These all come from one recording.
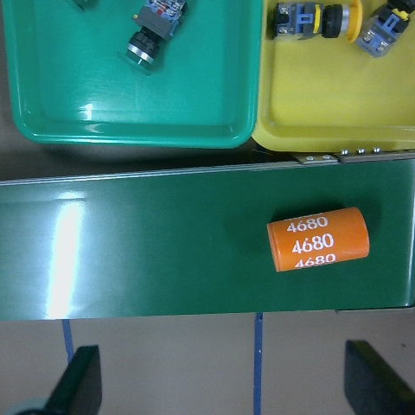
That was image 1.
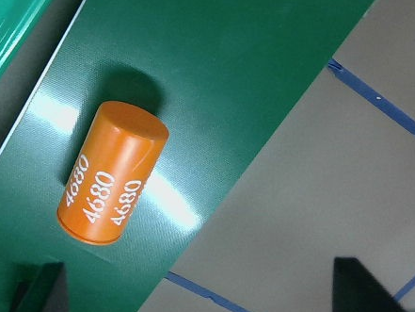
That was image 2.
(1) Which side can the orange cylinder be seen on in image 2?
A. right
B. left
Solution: B. left
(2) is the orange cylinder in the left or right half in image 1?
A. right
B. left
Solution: A. right
